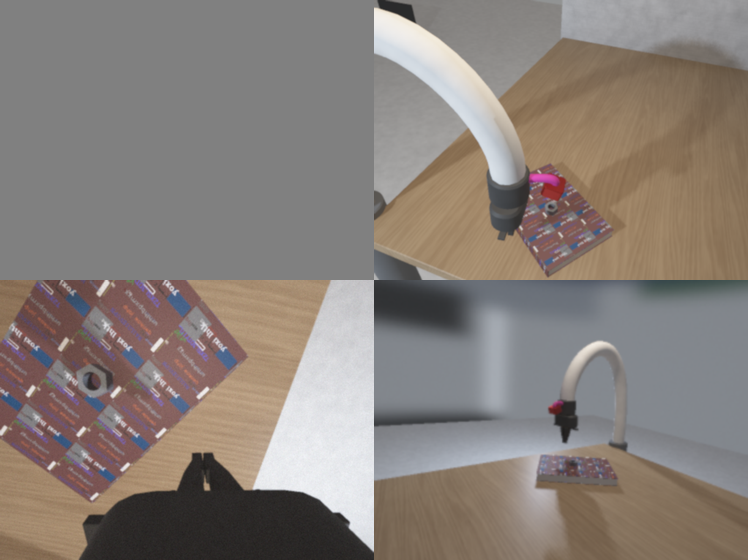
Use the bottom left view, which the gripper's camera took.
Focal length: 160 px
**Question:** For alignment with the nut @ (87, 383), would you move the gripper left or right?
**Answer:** Should be left.

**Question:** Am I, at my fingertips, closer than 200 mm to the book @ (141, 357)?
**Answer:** Yes

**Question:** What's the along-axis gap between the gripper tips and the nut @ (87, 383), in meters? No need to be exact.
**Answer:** Looks like 0.03 m.

